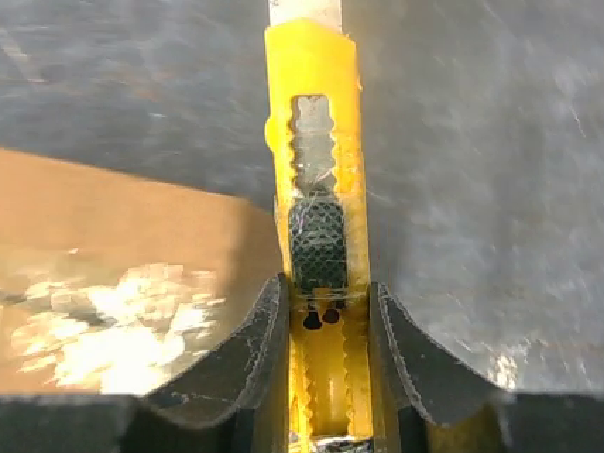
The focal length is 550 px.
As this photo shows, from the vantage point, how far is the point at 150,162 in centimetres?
36.3

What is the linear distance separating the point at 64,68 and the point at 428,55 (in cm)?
24.8

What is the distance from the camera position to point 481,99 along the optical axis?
32.0cm

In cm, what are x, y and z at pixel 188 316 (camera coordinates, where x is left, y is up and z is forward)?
(3.9, -3.1, 19.4)

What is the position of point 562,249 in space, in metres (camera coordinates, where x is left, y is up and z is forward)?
(-0.145, -0.013, 0.297)

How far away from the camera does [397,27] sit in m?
0.339

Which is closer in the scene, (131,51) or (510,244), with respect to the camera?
(510,244)

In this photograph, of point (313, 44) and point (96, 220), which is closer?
point (313, 44)

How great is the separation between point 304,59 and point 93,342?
0.130 metres

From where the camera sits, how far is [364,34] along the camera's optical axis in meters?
0.343

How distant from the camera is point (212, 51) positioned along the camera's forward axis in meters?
0.366

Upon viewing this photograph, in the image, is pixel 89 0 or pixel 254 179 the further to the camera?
pixel 89 0

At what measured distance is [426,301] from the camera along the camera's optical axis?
31.0 cm

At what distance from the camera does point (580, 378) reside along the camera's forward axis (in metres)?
0.285

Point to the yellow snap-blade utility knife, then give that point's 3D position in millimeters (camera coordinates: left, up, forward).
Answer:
(315,158), at (-3, 17, 136)

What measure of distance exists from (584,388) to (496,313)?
2.34 inches

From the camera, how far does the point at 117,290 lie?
0.202m

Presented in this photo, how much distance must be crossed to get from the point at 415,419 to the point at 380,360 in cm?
4.1
